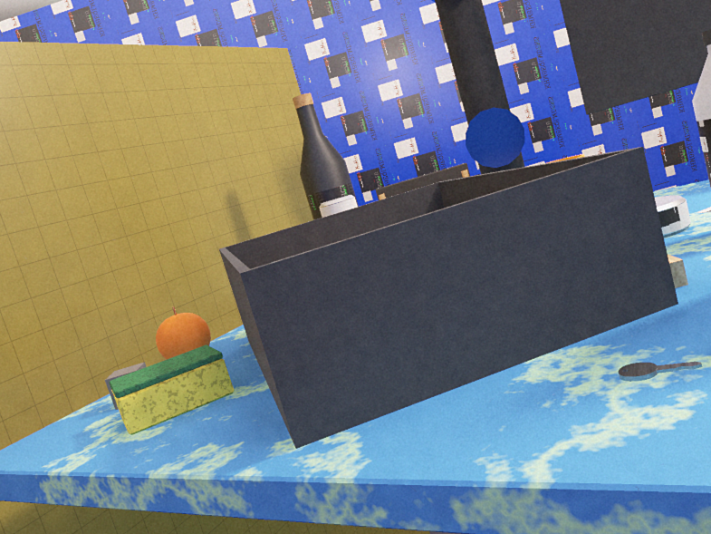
So how far away from us is the sponge seen at (171, 388) in this picture, in inches?
Answer: 22.4 in
Find the depth of point (682, 247). Report lengths in inches.
Answer: 25.3 in
How big is the depth gap between point (696, 272) and the key seen at (651, 370), in inches?
Answer: 6.8 in
Which one is less deep in the scene, point (578, 234) or point (273, 218)?
Answer: Point (578, 234)
Can you measure the sponge seen at (171, 388) to point (273, 218), in inches?
Answer: 26.7 in
What's the z-distance of point (581, 40) from the camera, in inches?
Answer: 35.9 in
Which is at less depth: point (610, 254) or point (367, 514)?
Answer: Point (367, 514)
